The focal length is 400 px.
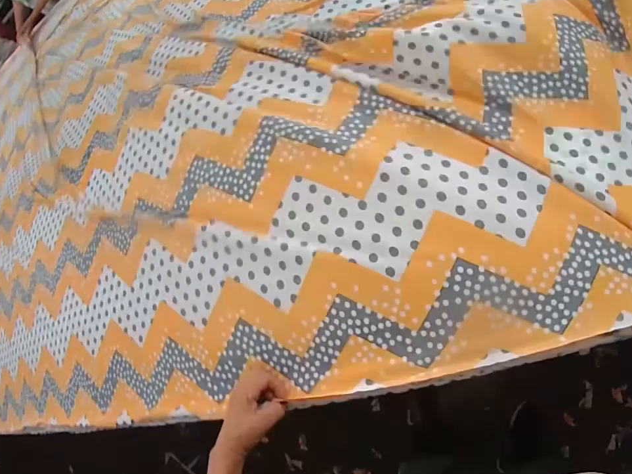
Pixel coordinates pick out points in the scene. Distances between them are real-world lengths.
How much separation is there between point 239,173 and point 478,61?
0.37 meters

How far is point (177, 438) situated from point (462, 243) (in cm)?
146.1

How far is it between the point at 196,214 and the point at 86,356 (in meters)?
0.40

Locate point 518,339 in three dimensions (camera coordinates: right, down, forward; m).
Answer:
(0.223, 0.112, 0.396)

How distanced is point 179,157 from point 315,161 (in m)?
0.27

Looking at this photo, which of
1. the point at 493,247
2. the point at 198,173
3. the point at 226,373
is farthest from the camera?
the point at 198,173

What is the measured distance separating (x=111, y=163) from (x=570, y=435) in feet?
4.72

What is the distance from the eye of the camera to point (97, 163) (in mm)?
824

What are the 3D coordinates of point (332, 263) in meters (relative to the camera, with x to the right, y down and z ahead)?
(0.020, 0.033, 0.502)

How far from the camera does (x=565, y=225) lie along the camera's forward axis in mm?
402

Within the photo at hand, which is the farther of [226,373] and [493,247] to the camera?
[226,373]

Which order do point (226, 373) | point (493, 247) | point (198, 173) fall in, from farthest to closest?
point (198, 173)
point (226, 373)
point (493, 247)

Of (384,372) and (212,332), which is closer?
(384,372)

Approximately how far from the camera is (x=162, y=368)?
610mm

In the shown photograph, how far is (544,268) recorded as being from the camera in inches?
15.70

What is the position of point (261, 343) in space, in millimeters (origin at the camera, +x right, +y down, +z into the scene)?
(-78, 141, 538)

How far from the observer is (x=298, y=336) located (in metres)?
0.52

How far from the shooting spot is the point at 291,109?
59.9 centimetres

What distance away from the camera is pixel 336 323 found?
49.6 centimetres

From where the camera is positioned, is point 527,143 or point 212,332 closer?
point 527,143

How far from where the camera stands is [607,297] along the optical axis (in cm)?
36.0

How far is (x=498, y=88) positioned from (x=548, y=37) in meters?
0.11

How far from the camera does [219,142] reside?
0.62 meters
